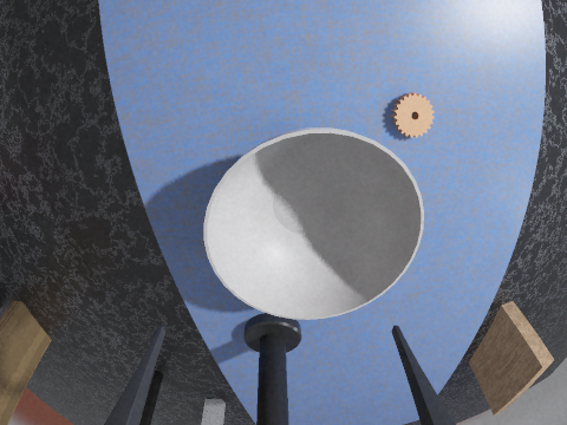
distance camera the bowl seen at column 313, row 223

0.318 m

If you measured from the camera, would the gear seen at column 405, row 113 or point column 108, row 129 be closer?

The gear seen at column 405, row 113

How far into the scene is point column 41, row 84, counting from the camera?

0.730 m

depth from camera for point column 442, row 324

0.435 m

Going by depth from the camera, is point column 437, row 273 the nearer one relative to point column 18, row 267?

Yes

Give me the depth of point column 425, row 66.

0.238 m

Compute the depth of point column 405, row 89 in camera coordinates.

0.251 m

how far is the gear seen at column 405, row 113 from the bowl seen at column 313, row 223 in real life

0.160 m

